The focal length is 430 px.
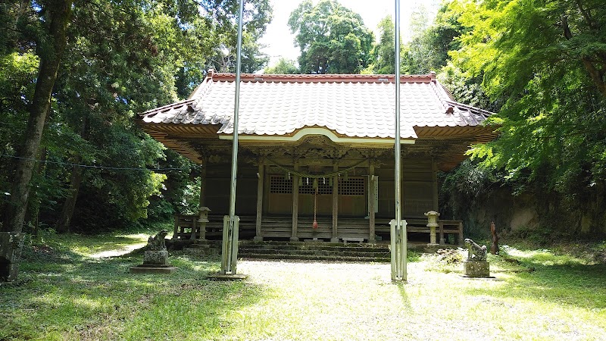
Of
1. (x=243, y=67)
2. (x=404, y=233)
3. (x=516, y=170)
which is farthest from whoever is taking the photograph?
(x=243, y=67)

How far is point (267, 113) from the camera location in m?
13.4

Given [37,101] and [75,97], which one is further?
[75,97]

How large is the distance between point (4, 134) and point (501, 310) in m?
9.25

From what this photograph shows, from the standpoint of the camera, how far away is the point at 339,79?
16.5 meters

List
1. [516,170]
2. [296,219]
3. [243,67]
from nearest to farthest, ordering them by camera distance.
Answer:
[516,170] → [296,219] → [243,67]

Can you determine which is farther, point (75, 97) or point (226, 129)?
point (75, 97)

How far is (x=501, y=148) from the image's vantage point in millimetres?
8258

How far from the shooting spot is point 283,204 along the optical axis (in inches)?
525

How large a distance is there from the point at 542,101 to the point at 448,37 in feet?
53.0

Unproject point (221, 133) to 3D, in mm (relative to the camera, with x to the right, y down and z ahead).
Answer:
(-2097, -946, 11008)

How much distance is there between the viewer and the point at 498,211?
56.9 feet

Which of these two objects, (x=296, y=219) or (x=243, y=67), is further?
(x=243, y=67)

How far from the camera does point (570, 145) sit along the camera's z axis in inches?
357

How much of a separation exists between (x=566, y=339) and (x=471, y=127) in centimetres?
829

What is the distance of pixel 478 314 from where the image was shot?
4598 millimetres

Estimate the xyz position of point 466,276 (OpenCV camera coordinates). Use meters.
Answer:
(2.92, 1.90, 7.64)

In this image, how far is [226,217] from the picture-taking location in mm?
7102

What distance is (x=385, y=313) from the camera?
461 centimetres

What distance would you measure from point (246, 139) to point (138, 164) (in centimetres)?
644

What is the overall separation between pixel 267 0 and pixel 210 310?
392 inches

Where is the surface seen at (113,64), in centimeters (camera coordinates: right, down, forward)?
(-478, -266, 1076)

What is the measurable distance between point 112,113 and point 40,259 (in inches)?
282
